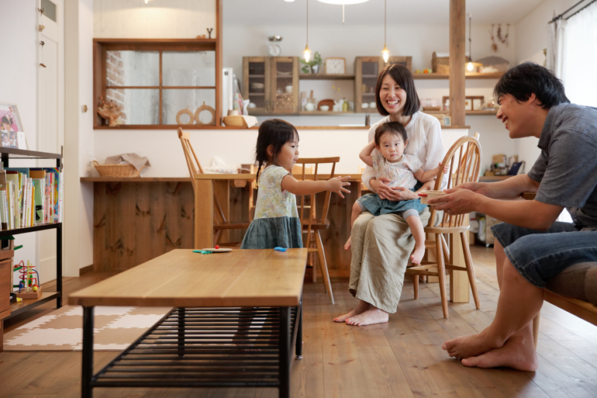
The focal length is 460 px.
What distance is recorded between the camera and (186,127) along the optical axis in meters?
3.80

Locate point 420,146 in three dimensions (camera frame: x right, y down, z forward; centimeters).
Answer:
(64, -28, 238)

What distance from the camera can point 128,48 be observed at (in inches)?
155

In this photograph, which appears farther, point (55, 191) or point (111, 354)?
point (55, 191)

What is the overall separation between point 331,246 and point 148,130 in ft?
5.86

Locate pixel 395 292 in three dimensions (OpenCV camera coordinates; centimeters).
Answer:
(45, 44, 213)

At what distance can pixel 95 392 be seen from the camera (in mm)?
1365

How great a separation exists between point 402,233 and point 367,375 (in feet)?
2.78

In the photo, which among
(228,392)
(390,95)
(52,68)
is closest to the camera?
(228,392)

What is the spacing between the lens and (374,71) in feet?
19.6

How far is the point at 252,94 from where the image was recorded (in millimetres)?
5980

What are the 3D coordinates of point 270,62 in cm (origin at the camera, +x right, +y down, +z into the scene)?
(-37, -178, 595)

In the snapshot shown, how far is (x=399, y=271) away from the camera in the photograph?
2145mm

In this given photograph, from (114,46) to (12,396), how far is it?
327 centimetres

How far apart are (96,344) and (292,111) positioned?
15.0ft

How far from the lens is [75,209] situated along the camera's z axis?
11.1 feet

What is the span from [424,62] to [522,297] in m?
5.43

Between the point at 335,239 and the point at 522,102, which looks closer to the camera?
the point at 522,102

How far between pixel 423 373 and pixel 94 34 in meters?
3.69

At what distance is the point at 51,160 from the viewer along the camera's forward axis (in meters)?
3.24

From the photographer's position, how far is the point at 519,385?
140 centimetres

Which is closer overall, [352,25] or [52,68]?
[52,68]

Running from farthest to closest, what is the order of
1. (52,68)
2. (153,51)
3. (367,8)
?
(367,8), (153,51), (52,68)
